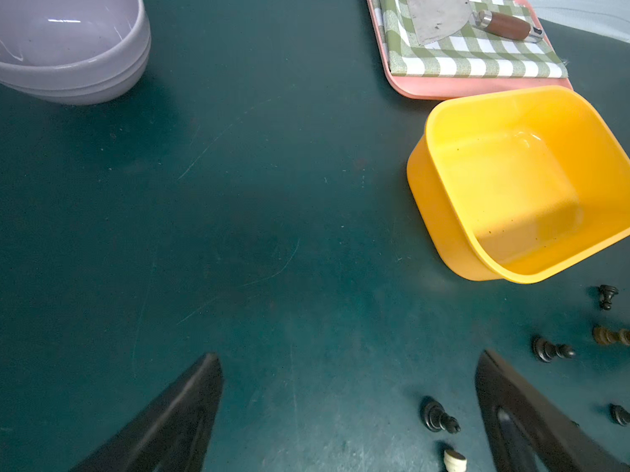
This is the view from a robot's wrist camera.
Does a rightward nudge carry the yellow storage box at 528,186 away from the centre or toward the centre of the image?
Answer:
Away from the centre
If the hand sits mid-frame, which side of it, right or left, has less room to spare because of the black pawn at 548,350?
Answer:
Right
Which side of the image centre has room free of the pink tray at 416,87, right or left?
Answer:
Left
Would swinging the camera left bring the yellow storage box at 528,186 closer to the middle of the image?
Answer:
No
